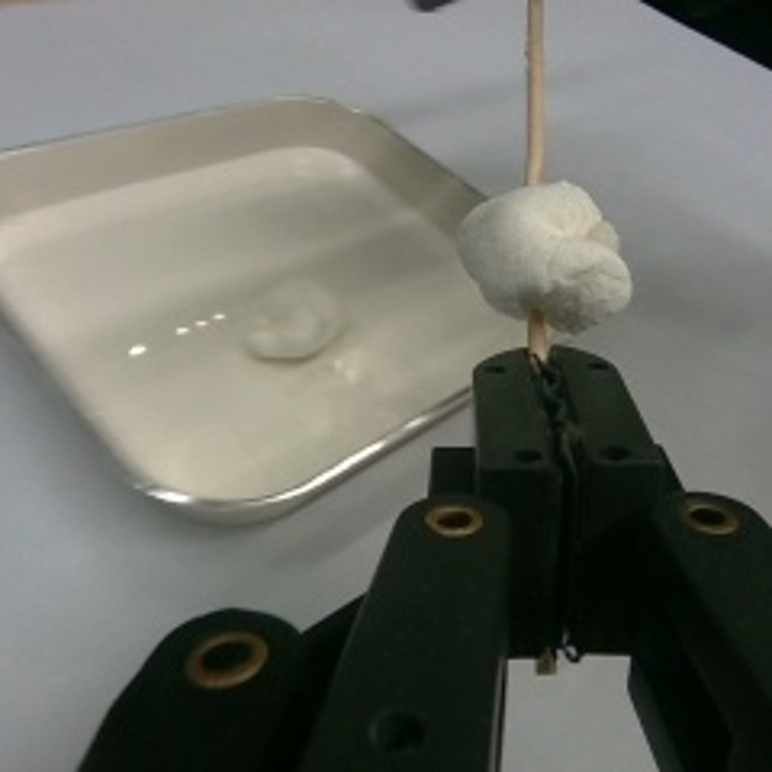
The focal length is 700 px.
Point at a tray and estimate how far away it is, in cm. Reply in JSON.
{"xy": [139, 236], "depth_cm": 22.1}
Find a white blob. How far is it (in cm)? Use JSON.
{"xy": [294, 320], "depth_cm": 20.8}
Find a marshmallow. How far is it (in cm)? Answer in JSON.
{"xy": [535, 233], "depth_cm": 11.3}
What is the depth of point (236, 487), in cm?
16.9
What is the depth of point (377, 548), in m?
0.168
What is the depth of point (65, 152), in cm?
21.9
